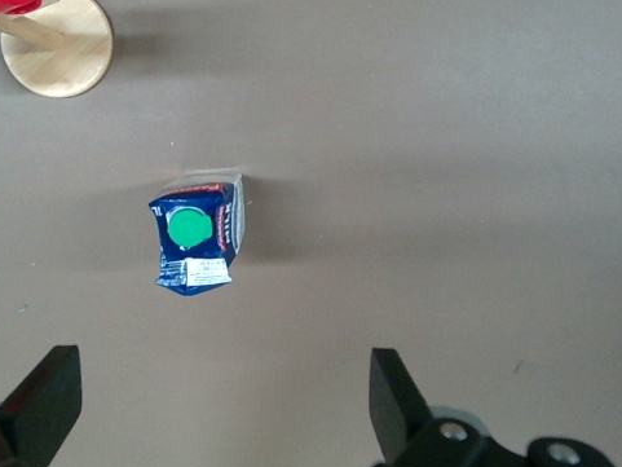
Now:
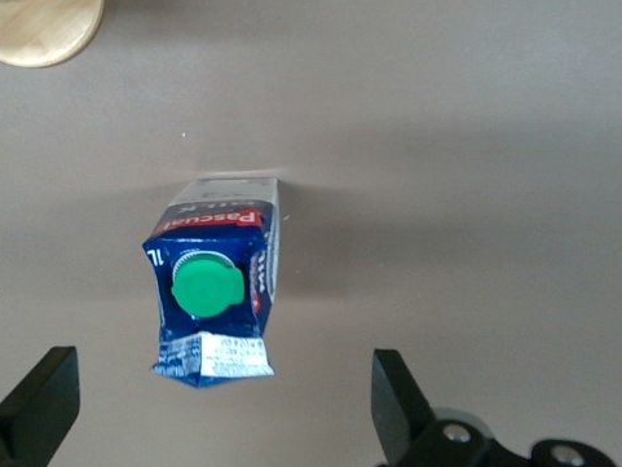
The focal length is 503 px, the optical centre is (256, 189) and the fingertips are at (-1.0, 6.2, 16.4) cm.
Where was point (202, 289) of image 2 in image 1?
[186, 229]
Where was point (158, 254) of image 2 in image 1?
[158, 209]
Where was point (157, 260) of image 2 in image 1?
[157, 213]
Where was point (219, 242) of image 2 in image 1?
[196, 201]
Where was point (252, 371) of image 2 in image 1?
[219, 280]
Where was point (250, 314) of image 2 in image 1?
[217, 245]
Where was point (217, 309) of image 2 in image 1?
[196, 242]
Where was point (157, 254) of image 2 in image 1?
[157, 209]
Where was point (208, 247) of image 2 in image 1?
[190, 204]
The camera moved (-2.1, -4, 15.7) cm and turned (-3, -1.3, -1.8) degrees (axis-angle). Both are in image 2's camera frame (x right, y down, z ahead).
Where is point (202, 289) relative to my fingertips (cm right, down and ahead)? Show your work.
Match in image 1: (186, 229)
Lens distortion: small
Without the rotation = (186, 229) rotated by (3, 1.3, 1.8) degrees = (197, 200)
Parallax in y = 200 - 289 = -89 px
Pixels from centre = 200 - 189 = 11 px
Depth = (focal length * move down - pixels from centre * move ahead) / parallax = (503 * (-4) - 11 * 15.7) / (-89) = (-2012 - 172.7) / (-89) = -2184.7 / (-89) = 24.5 cm
Right of the camera = (x - centre x) * depth / focal length = (202 - 256) * 24.5 / 503 = -2.6 cm
Down from the camera = (y - centre y) * depth / focal length = (289 - 189) * 24.5 / 503 = 4.9 cm
Offset = (right, down, depth) - fingertips = (-2.6, 4.9, 24.5) - (-1.0, 6.2, 16.4) = (-1.6, -1.3, 8.1) cm
Would closing now pinch that exact spot? no
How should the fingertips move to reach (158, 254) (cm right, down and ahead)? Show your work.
Match in image 1: (158, 209)
Lens distortion: small
Without the rotation = (158, 209) rotated by (3, 1.3, 1.8) degrees = (170, 180)
Parallax in y = 180 - 254 = -74 px
Pixels from centre = 180 - 189 = -9 px
Depth = (focal length * move down - pixels from centre * move ahead) / parallax = (503 * (-4) - (-9) * 15.7) / (-74) = (-2012 - (-141.3)) / (-74) = -1870.7 / (-74) = 25.3 cm
Right of the camera = (x - centre x) * depth / focal length = (158 - 256) * 25.3 / 503 = -4.9 cm
Down from the camera = (y - centre y) * depth / focal length = (254 - 189) * 25.3 / 503 = 3.3 cm
Offset = (right, down, depth) - fingertips = (-4.9, 3.3, 25.3) - (-1.0, 6.2, 16.4) = (-3.9, -2.9, 8.9) cm
Would closing now pinch that exact spot? no
